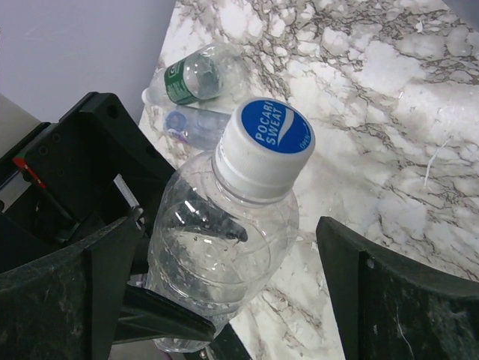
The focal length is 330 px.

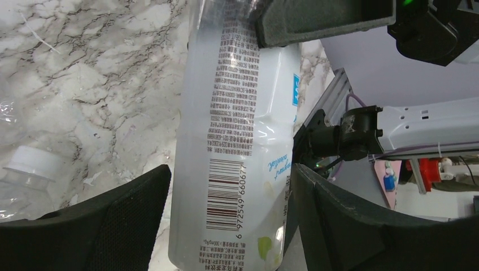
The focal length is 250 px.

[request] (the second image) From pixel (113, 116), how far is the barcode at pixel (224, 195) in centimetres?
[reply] 20.4
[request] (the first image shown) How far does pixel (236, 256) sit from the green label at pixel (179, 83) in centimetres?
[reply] 36.5
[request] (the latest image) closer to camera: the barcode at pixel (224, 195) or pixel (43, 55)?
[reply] barcode at pixel (224, 195)
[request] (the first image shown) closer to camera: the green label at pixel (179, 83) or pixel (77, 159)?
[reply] pixel (77, 159)
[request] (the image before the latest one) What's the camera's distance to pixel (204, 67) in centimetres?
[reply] 44.1
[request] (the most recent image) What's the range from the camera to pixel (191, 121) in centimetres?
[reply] 10.9
